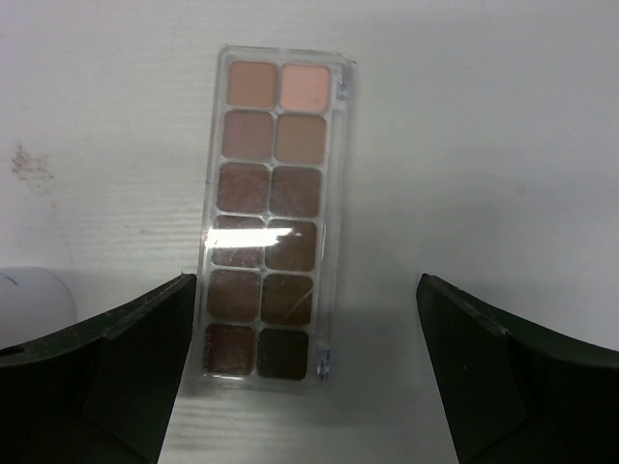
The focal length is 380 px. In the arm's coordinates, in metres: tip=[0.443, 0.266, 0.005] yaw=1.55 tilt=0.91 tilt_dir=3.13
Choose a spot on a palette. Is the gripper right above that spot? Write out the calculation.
Palette: at (265, 302)
Where the gripper would land: (306, 283)
Offset right in the picture: about -0.016 m
Offset up in the picture: about -0.006 m
Picture right, in the arm's axes = (cos(yaw), sin(yaw)) = (cos(1.55), sin(1.55)) = (0.021, 1.000)
Picture up, in the arm's axes = (-sin(yaw), cos(yaw)) = (-1.000, 0.021)
Move = offset right * picture right + offset up * picture up = -0.016 * (0.021, 1.000) + (-0.006) * (-1.000, 0.021) = (0.006, -0.016) m
Goal = tip + move = (0.443, 0.266) + (0.006, -0.016) = (0.449, 0.250) m
Length of the move = sqrt(0.006^2 + (-0.016)^2) = 0.017 m
Lined up (within 0.02 m)? 0.017 < 0.02, so yes
